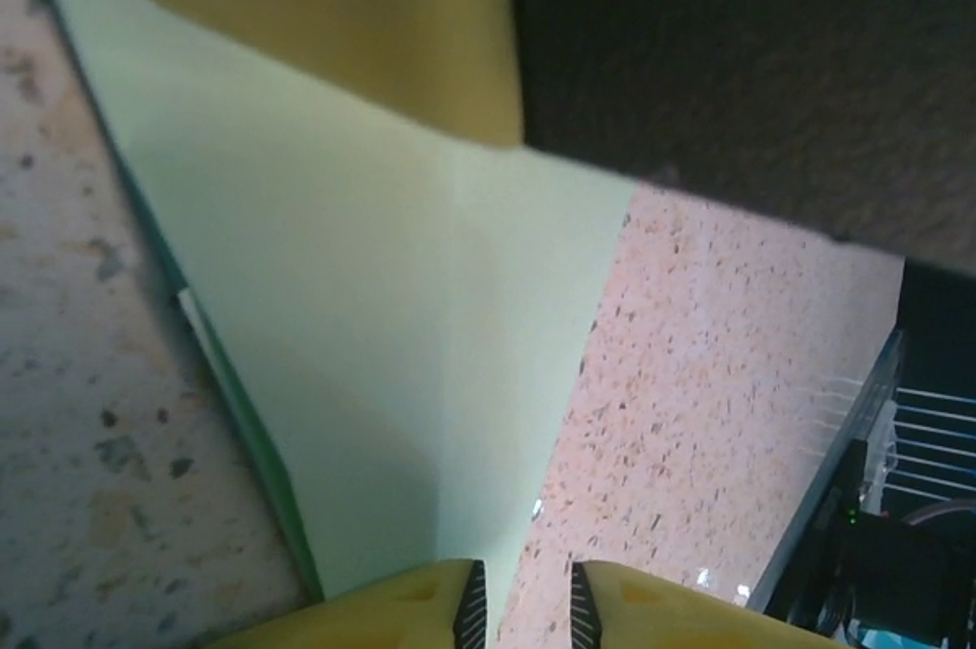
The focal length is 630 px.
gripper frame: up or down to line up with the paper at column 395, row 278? up
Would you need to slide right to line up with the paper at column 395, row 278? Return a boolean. False
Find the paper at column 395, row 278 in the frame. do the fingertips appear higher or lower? Lower
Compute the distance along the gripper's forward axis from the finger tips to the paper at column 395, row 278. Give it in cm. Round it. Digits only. 1
